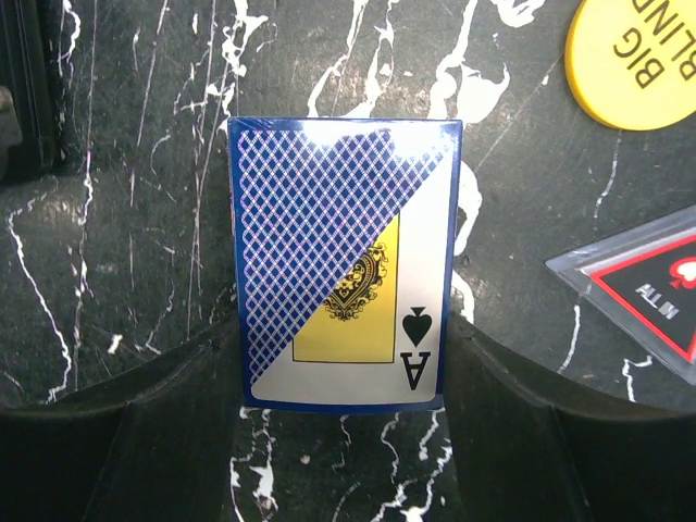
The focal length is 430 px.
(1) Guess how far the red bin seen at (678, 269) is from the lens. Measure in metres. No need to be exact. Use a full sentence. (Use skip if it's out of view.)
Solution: skip
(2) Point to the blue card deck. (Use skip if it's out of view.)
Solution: (347, 261)
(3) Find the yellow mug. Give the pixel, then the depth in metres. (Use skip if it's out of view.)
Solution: skip
